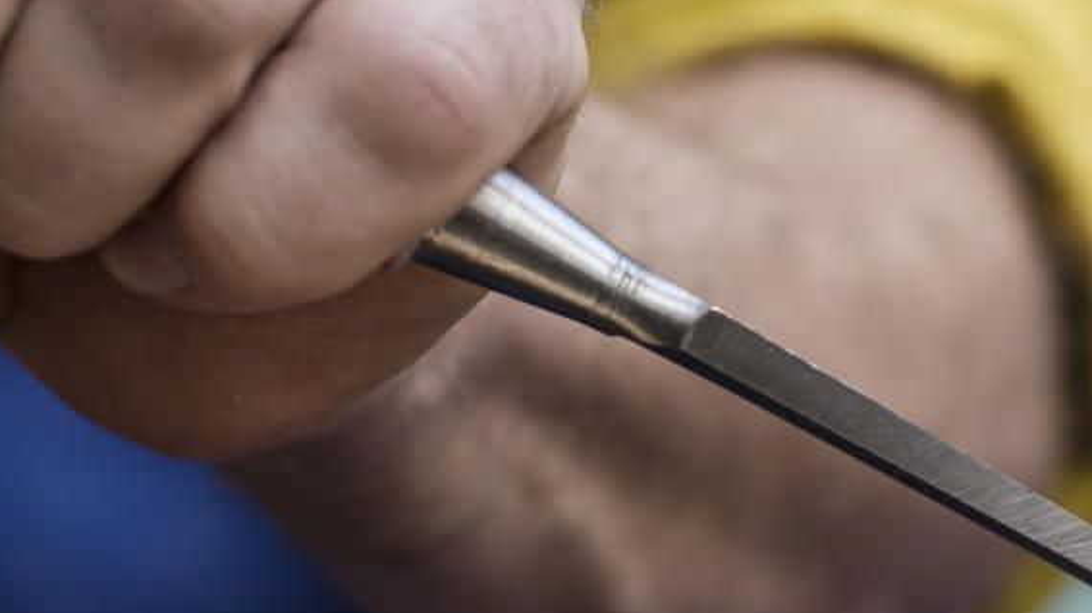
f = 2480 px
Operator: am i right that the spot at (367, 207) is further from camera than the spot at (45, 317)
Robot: No.
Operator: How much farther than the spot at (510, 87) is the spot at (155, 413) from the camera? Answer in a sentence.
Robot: Along the viewing axis, the spot at (155, 413) lies beyond the spot at (510, 87) by 0.037 m.
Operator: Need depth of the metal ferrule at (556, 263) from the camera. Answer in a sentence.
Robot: From where the picture was taken, the metal ferrule at (556, 263) is about 0.238 m away.
